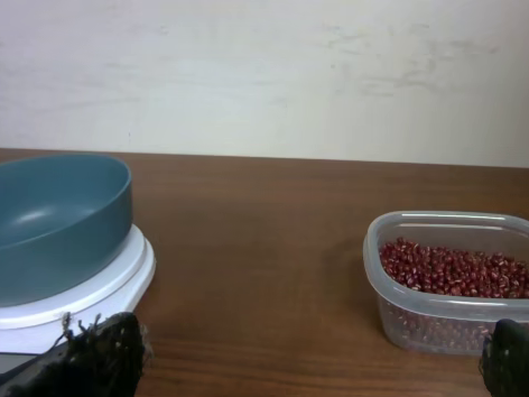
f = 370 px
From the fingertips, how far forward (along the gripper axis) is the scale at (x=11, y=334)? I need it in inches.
about 5.1 inches
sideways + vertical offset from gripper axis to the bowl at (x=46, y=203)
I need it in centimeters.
left by 27.5 centimeters, then down by 8.1 centimeters
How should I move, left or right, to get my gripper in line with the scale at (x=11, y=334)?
left
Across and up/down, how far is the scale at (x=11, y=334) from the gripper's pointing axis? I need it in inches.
left by 9.0 inches, then down by 5.2 inches
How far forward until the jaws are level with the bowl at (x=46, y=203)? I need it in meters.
about 0.255 meters
